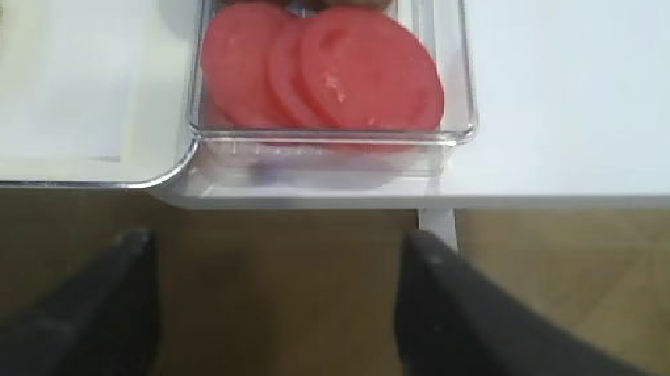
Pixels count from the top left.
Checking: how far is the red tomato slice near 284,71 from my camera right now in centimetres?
31.7 centimetres

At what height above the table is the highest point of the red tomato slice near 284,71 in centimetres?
3.9 centimetres

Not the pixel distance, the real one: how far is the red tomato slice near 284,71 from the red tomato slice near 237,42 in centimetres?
2.8 centimetres

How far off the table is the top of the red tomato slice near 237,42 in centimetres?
4.8 centimetres

